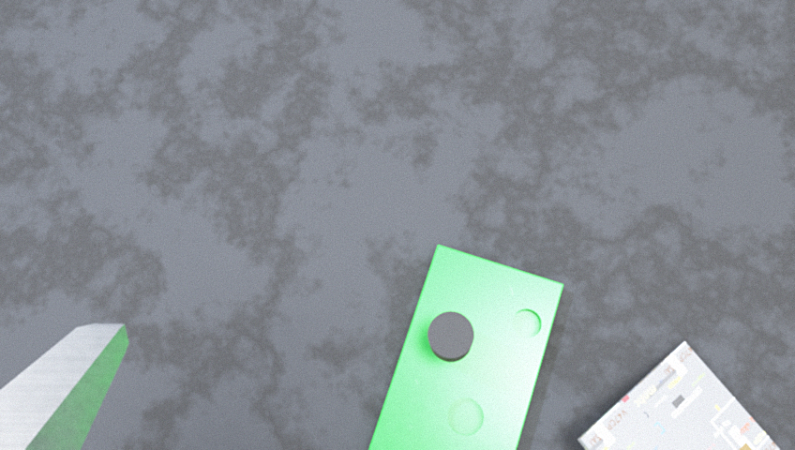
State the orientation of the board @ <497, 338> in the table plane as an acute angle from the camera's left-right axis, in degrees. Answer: 71°
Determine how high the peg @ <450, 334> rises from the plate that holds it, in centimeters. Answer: 3.6 centimeters
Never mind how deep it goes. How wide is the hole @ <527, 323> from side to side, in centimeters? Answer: 1.6 centimeters
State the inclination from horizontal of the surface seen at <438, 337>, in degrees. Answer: 0°
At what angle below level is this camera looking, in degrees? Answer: 74°
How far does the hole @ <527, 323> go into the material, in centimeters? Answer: 0.7 centimeters
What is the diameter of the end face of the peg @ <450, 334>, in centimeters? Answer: 2.4 centimeters
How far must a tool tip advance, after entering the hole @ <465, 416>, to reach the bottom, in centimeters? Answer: 0.4 centimeters
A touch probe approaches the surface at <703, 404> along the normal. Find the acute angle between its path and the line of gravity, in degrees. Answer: 21°
